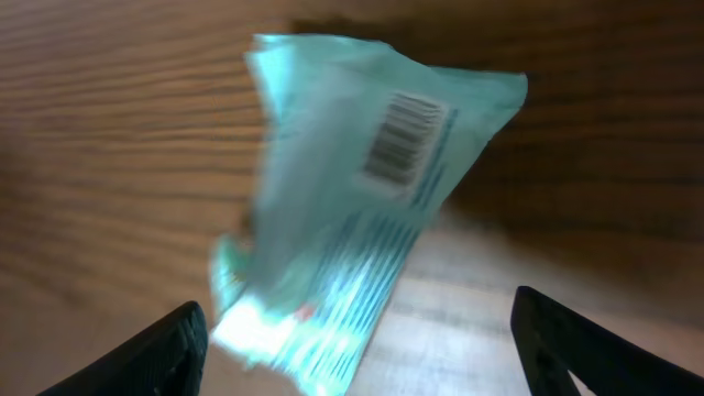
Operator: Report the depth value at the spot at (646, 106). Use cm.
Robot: It's 9.8 centimeters away.
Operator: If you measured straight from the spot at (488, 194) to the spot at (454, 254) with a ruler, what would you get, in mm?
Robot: Somewhere around 23 millimeters.
